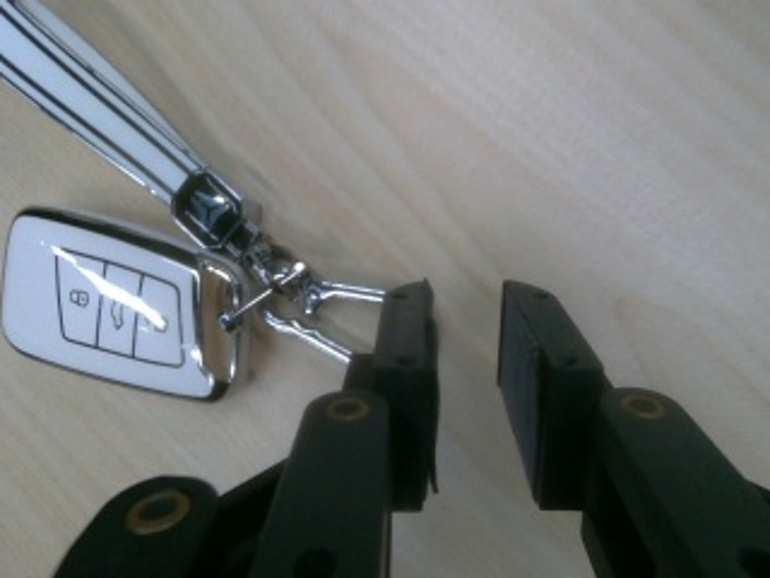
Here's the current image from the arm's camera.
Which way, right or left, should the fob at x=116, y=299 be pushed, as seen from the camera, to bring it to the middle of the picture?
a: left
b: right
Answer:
b
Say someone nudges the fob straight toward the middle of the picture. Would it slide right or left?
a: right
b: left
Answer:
a
